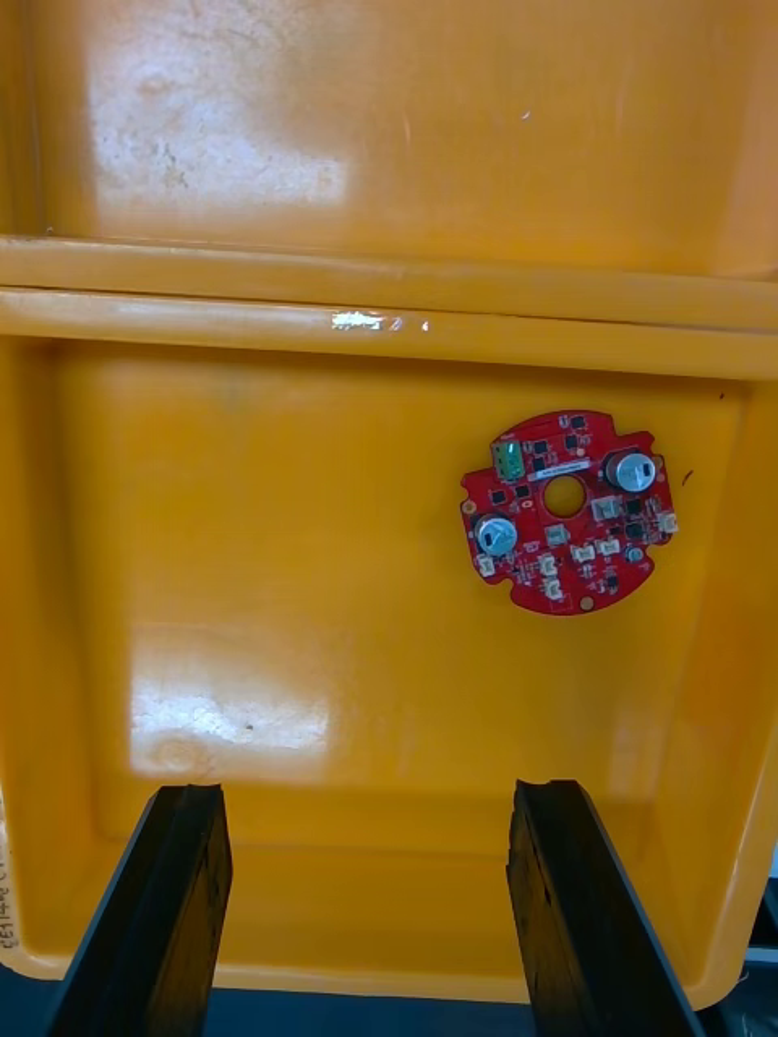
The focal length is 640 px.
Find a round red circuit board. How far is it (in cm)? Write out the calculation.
Pixel: (566, 511)
Endpoints: (468, 535), (670, 490)
Apparent size = √((670 − 468)² + (535 − 490)²) = 207 px
Real size ≈ 9.0 cm
Depth = focal length × real size ÷ apparent size = 640 × 9.0 ÷ 207 = 27.8 cm
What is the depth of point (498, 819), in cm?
34.0
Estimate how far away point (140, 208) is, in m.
0.255
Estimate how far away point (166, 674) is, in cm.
31.7
